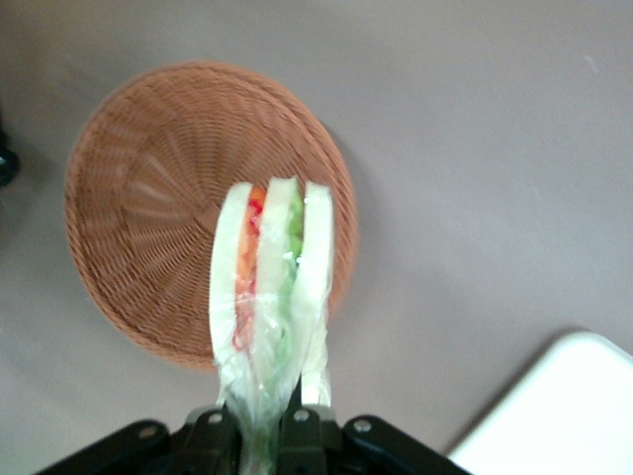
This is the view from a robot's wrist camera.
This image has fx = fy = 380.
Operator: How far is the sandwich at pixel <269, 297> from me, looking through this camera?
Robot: 15 cm.
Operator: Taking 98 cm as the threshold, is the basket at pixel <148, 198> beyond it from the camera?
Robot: No.
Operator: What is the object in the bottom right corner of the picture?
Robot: A white, flat object with a rounded corner
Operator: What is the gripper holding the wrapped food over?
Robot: A round woven basket
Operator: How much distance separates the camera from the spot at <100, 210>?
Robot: 40 cm.
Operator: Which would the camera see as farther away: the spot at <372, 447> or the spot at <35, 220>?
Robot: The spot at <35, 220>.
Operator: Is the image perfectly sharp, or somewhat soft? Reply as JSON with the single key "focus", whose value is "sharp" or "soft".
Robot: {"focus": "soft"}
